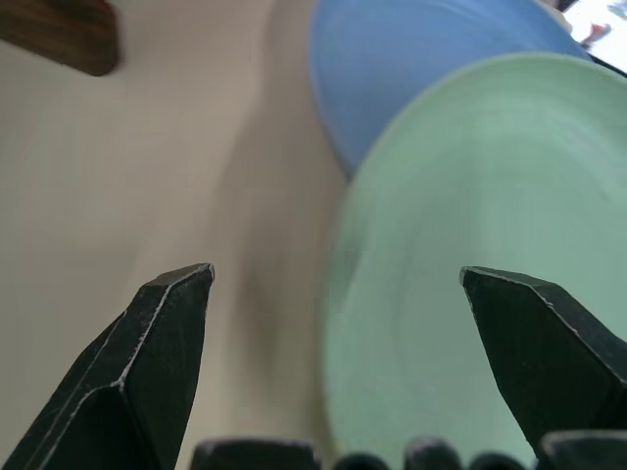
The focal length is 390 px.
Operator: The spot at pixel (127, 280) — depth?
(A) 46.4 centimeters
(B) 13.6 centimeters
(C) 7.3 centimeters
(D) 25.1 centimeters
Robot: B
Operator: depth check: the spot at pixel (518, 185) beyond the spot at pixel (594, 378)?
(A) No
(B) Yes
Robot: B
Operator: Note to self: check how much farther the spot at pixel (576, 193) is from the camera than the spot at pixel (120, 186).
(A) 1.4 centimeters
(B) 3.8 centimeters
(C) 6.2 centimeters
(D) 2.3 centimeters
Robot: B
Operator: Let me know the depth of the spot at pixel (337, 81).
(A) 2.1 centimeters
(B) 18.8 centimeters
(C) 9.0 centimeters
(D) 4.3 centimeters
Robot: B
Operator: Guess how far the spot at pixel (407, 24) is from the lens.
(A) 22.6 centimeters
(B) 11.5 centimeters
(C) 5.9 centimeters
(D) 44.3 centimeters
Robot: A
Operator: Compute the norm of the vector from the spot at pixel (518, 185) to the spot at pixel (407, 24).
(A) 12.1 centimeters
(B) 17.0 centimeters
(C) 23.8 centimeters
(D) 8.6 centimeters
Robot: A
